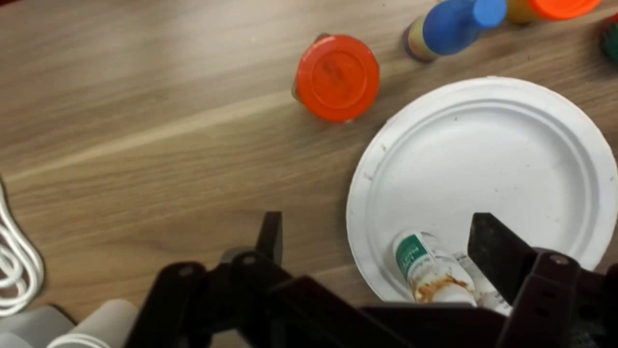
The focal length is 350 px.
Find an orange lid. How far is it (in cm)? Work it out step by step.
Pixel: (338, 73)
Edge pixels: (322, 117), (354, 38)
Span in the image = √((354 - 322)² + (117 - 38)²) = 85 px
Real span ≈ 4.3 cm
Distance = focal length · real span / span in the image = 350 · 4.3 / 85 = 17.7 cm
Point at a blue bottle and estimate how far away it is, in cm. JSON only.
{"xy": [442, 32], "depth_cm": 20.8}
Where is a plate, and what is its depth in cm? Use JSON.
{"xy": [492, 148], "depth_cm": 29.7}
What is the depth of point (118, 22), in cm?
28.0
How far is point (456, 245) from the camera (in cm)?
31.8
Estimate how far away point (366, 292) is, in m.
0.33
